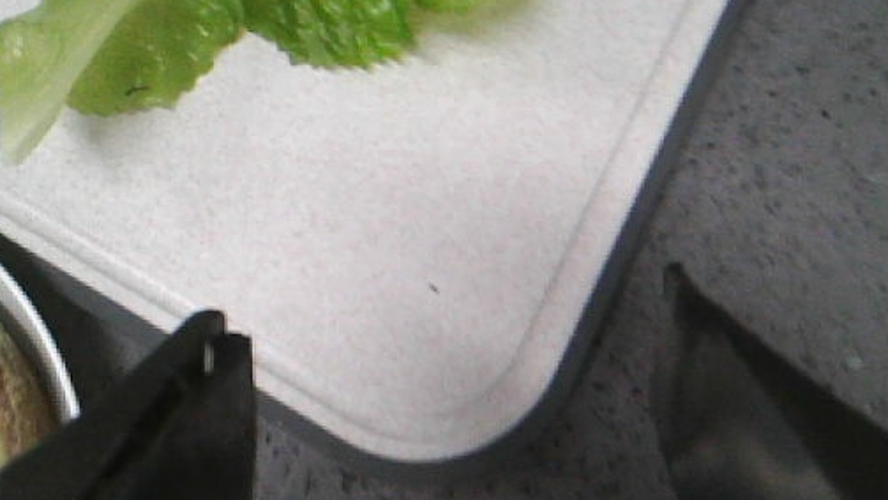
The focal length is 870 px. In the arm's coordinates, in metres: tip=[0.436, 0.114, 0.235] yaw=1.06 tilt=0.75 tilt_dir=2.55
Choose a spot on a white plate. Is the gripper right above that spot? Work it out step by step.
White plate: pixel (406, 225)
Where the gripper would land: (425, 421)
Error right in the picture ≈ -0.004 m
Error up in the picture ≈ 0.048 m
Picture right, in the arm's axes = (cos(yaw), sin(yaw)) = (cos(1.06), sin(1.06)) = (0.489, 0.872)
Picture up, in the arm's axes = (-sin(yaw), cos(yaw)) = (-0.872, 0.489)
Move = error right * picture right + error up * picture up = -0.004 * (0.489, 0.872) + 0.048 * (-0.872, 0.489) = (-0.044, 0.020) m
Target = tip + move = (0.436, 0.114) + (-0.044, 0.020) = (0.392, 0.134) m
Distance to move = sqrt((-0.044)^2 + 0.020^2) = 0.048 m
Lined up (within 0.02 m)? 0.048 >= 0.02, so no
